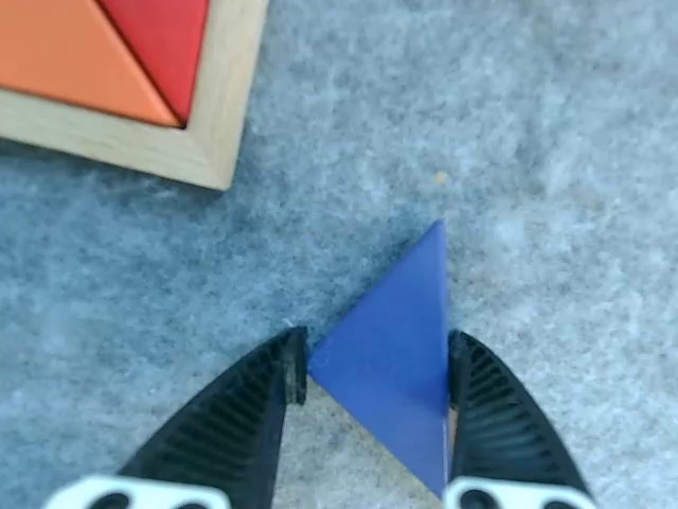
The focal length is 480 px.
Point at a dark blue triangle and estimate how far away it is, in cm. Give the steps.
Position in the image: (379, 363)
Opposite edges: (310, 360), (447, 358)
Apparent size = √((447 − 310)² + (360 − 358)²) = 137 px
Physical size ≈ 3.1 cm
Distance = focal length × physical size ÷ apparent size = 480 × 3.1 ÷ 137 = 10.9 cm
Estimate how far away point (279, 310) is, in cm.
11.4
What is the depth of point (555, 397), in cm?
12.6
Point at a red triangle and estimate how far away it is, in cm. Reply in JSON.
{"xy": [161, 31], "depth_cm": 9.1}
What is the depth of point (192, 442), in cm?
8.5
